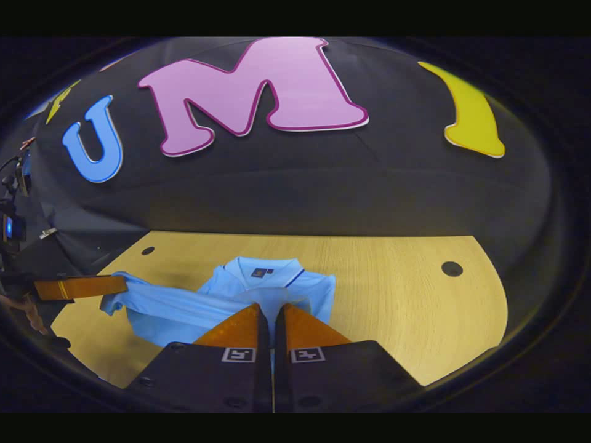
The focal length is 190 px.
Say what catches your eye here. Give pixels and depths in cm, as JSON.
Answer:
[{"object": "table", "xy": [398, 295], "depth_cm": 29.1}, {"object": "shirt", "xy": [268, 283], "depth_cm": 34.6}]

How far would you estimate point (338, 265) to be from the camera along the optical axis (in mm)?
395

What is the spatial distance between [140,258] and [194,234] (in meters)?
0.230

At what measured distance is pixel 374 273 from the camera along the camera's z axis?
1.177ft

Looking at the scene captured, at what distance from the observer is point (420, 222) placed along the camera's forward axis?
0.389 meters

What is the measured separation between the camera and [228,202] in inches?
16.34

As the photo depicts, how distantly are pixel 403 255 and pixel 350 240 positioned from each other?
15.1 centimetres

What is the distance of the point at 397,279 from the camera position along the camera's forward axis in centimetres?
33.1

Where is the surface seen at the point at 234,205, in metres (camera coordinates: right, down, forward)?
(-0.140, -0.045, 0.420)

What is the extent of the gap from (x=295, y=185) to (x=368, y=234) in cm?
23.4

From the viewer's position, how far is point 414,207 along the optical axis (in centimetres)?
35.6

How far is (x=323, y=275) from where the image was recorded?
360 millimetres

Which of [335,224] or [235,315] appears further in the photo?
[335,224]

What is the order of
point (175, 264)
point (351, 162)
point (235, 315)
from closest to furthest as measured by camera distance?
1. point (235, 315)
2. point (351, 162)
3. point (175, 264)

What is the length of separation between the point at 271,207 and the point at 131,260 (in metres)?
0.549

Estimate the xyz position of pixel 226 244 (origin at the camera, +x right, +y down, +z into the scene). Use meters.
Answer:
(-0.192, 0.072, 0.492)

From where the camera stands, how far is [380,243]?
440mm

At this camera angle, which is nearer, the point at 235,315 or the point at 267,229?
the point at 235,315
